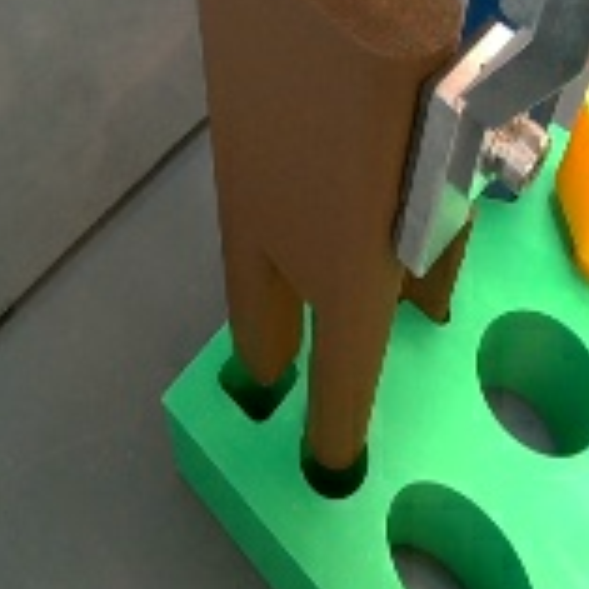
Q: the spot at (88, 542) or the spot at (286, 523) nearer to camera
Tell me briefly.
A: Pretty sure it's the spot at (286, 523).
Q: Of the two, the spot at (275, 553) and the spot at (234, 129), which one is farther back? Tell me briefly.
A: The more distant is the spot at (275, 553).
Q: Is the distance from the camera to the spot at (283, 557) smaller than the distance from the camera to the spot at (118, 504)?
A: Yes.
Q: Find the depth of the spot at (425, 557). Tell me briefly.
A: About 26.1 centimeters.
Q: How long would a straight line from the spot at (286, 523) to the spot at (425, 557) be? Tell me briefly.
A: Looks like 7.8 centimeters.
